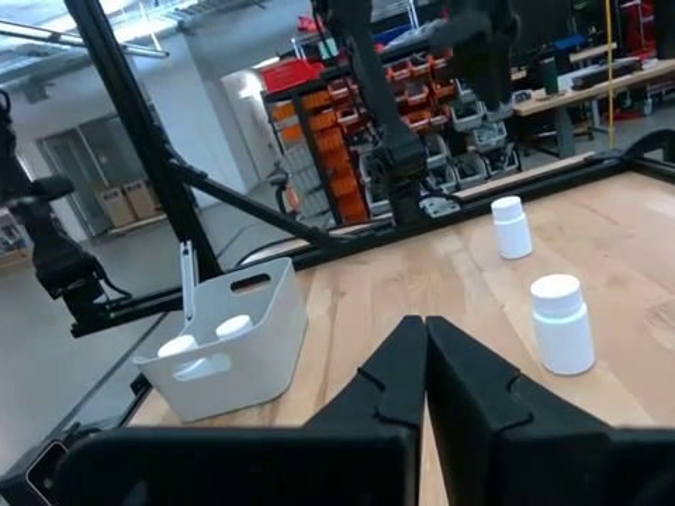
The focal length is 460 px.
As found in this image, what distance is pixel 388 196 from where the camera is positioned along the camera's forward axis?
0.751 meters

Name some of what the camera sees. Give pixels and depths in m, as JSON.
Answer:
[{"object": "basket", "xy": [262, 335], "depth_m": 0.441}]

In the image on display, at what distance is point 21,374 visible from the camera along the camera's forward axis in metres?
3.374

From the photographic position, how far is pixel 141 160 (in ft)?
2.428

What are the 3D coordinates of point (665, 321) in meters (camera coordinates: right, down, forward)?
(0.276, 0.057, 0.358)

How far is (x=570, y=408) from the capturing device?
6.0 cm

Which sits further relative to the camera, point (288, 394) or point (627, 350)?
point (288, 394)

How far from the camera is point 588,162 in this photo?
2.506 feet

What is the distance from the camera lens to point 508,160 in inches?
102.47

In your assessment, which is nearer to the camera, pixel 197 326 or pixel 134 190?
pixel 197 326

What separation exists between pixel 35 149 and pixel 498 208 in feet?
20.363

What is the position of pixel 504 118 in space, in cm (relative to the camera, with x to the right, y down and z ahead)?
(93.4, -75.2, 248.0)

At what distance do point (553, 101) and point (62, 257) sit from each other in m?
2.352

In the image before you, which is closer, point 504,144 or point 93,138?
point 504,144

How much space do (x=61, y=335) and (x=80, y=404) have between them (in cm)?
157.0

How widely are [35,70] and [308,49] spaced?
157.21 inches

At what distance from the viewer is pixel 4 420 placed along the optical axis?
2.757 meters

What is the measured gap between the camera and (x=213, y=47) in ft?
17.334
